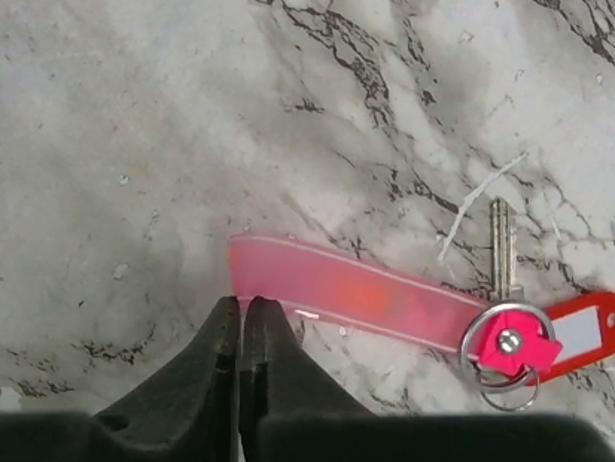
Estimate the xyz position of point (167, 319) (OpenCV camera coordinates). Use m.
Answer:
(-0.038, 0.024, 0.155)

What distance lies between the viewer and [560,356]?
187 millimetres

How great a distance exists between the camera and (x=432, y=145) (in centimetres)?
17.4

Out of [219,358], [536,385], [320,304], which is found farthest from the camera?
[536,385]

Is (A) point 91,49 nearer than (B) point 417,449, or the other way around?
(B) point 417,449

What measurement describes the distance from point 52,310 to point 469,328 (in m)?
0.117

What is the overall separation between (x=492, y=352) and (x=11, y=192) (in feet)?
0.463

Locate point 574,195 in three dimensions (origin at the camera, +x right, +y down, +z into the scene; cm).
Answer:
(8.4, -1.1, 19.0)

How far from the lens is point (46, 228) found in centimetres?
14.5

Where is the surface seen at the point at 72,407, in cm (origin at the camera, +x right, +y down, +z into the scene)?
(-6.2, 4.6, 15.0)

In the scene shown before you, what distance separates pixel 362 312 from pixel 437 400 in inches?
1.51

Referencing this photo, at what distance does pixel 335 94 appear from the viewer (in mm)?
165

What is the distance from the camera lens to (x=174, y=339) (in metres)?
0.156

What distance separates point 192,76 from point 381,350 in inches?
3.71

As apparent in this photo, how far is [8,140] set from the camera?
141 millimetres

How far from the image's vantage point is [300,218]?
164 mm

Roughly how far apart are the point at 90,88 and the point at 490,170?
0.117m

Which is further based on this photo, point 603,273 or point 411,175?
point 603,273

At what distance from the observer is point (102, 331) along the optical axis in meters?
0.150

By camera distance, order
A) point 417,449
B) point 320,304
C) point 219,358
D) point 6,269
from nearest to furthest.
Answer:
point 417,449, point 219,358, point 6,269, point 320,304

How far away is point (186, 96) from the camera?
0.502 ft

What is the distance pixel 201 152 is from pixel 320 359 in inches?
2.66
